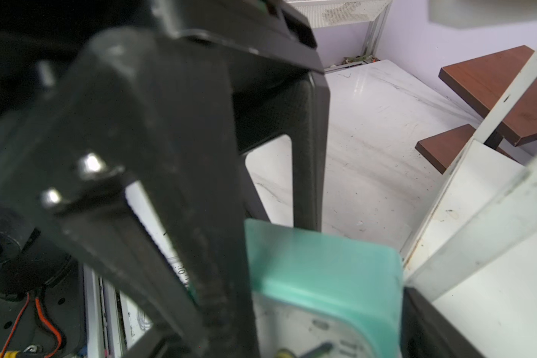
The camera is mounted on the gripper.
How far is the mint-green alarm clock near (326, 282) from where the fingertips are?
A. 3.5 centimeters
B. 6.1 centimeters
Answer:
A.
